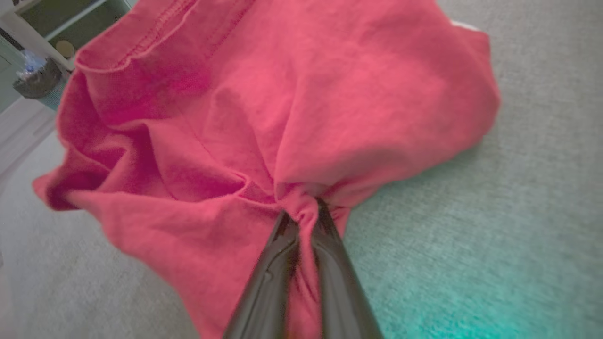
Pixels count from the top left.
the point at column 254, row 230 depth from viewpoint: 4 inches.
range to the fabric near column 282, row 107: 4 inches.
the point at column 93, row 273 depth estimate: 5 inches.
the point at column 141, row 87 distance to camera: 4 inches.
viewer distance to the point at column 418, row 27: 3 inches.
